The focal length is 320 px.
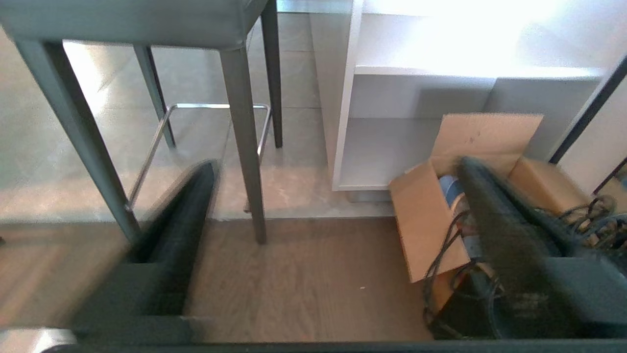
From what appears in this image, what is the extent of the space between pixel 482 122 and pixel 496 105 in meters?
0.393

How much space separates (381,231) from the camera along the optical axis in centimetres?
93.7

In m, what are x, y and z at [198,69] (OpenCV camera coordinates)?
(-0.616, -0.548, 1.606)

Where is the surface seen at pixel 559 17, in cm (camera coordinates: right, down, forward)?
(63.5, -42.1, 83.2)

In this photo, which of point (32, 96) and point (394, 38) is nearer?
point (394, 38)

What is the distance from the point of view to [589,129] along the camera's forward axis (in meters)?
0.779

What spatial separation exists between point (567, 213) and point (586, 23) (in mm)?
470

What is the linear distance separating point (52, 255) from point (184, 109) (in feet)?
2.412

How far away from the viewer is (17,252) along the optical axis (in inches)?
32.72

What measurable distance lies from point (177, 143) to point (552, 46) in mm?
1196

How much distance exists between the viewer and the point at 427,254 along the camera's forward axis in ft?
2.199

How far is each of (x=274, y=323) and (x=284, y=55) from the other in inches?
57.58

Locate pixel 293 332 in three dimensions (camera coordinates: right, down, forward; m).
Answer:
(-0.059, 0.357, 0.725)

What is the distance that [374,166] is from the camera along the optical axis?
945 millimetres

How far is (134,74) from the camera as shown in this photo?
154.2 centimetres

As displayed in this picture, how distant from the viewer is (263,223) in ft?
2.710

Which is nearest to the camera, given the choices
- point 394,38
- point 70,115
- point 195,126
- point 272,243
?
point 70,115

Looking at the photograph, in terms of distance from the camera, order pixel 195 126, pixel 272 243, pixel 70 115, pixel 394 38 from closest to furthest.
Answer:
pixel 70 115 → pixel 394 38 → pixel 272 243 → pixel 195 126

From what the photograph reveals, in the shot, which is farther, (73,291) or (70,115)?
(73,291)

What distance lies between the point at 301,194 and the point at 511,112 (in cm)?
71.6

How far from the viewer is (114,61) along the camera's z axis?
1643mm

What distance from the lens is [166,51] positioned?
1.740 meters
